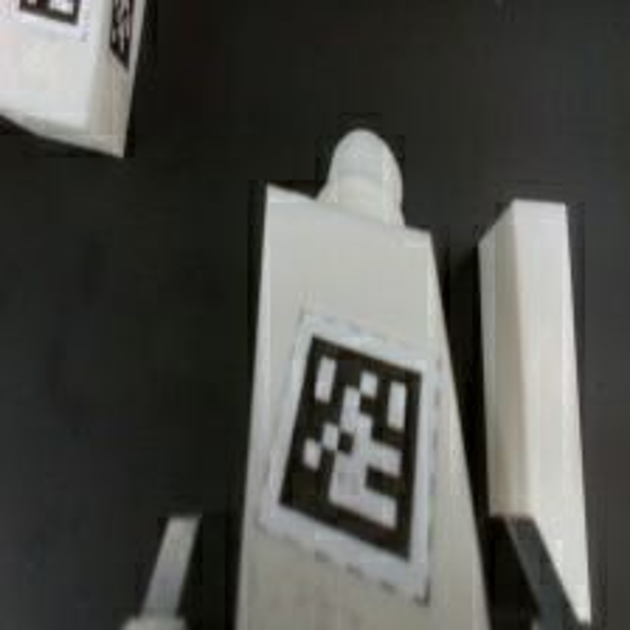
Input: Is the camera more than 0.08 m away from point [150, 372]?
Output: Yep
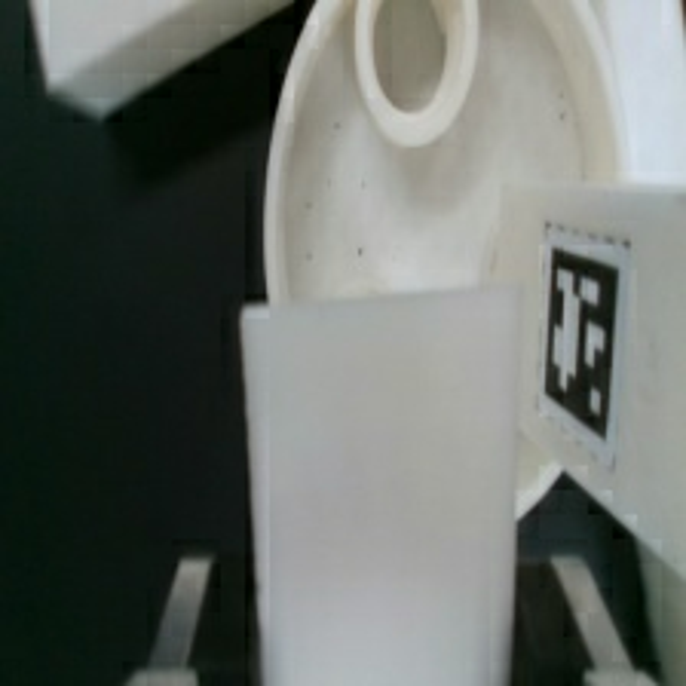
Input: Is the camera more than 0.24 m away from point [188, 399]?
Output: Nope
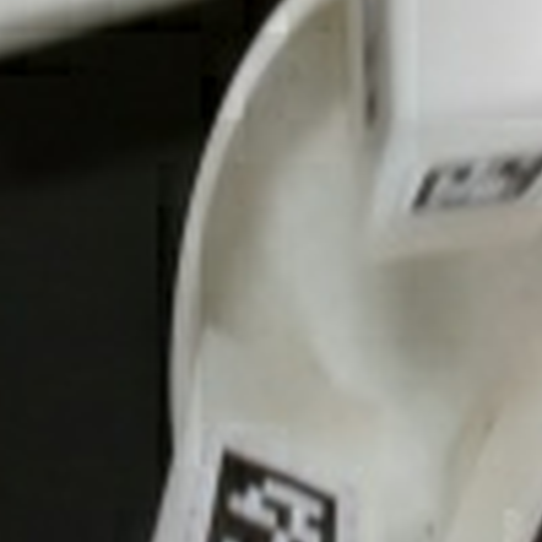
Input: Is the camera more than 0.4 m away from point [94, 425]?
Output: Nope
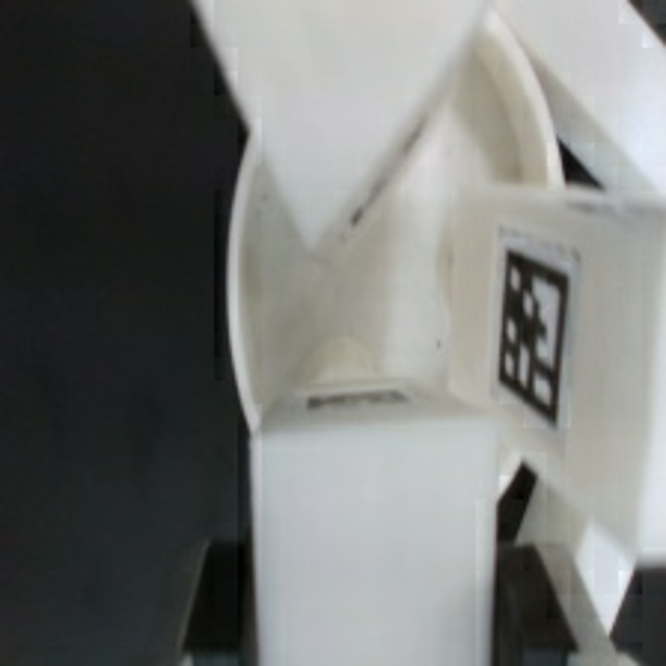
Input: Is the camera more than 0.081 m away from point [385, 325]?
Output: Yep
